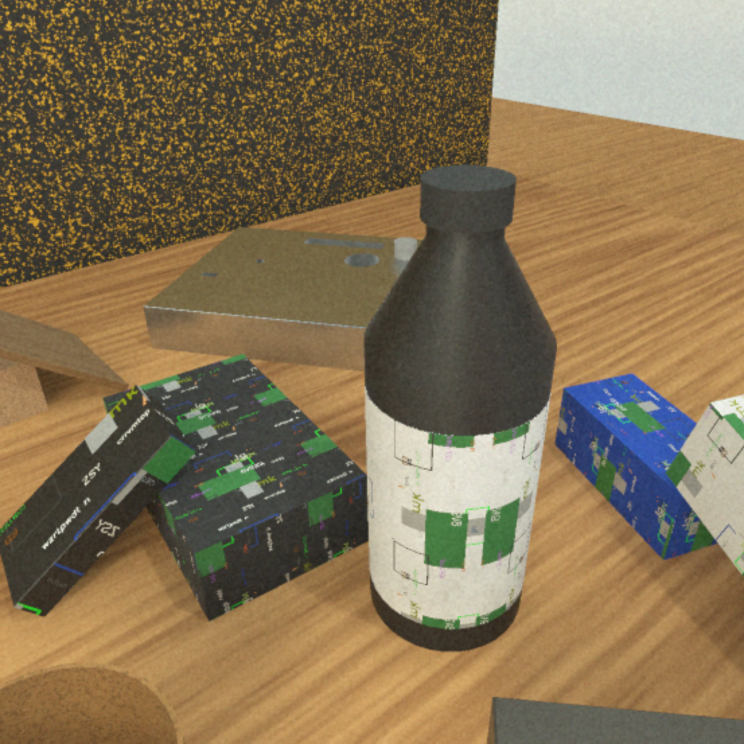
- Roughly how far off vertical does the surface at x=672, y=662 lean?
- 90 deg
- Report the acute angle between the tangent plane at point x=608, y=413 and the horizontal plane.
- 0 deg
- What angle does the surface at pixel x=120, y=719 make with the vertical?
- 3 deg
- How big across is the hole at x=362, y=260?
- 0.03 m
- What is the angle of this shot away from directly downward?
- 58 deg
